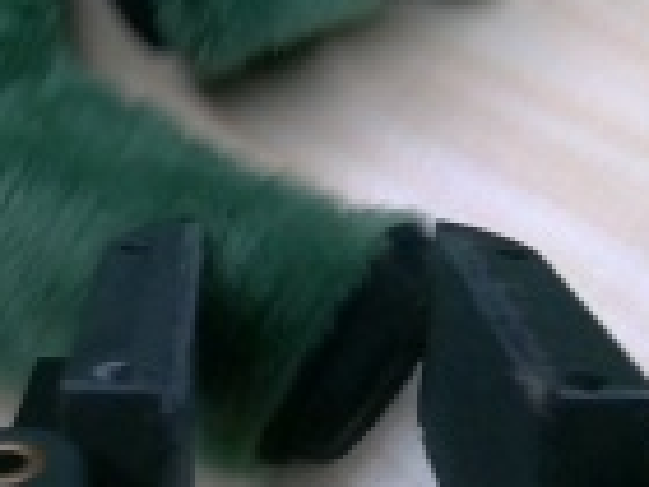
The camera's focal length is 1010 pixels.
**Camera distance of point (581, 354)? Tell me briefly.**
In this image, the depth of point (581, 354) is roughly 0.079m.

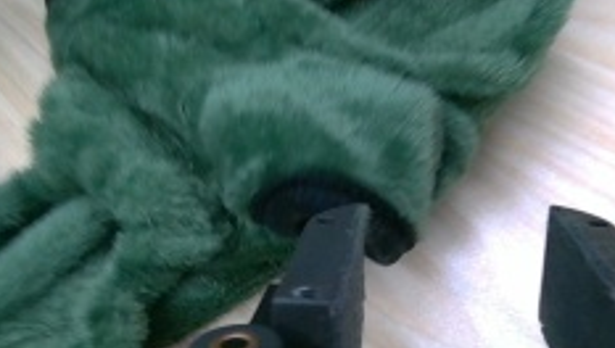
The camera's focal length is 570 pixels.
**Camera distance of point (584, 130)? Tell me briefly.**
In this image, the depth of point (584, 130) is roughly 0.179m.

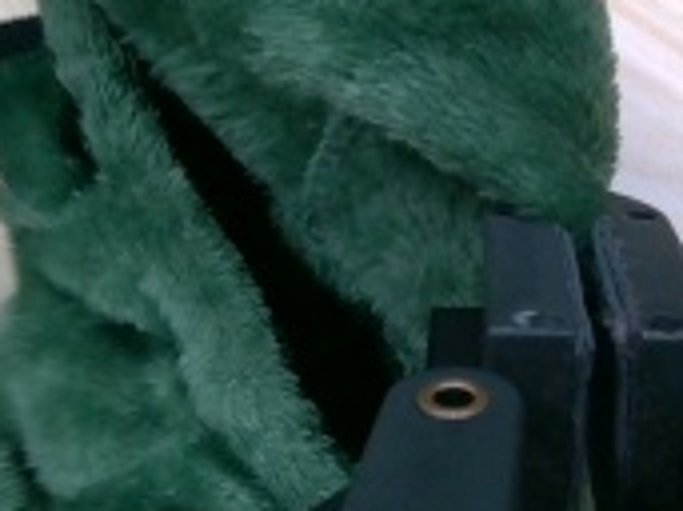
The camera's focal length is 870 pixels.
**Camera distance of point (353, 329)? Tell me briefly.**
In this image, the depth of point (353, 329) is roughly 0.138m.

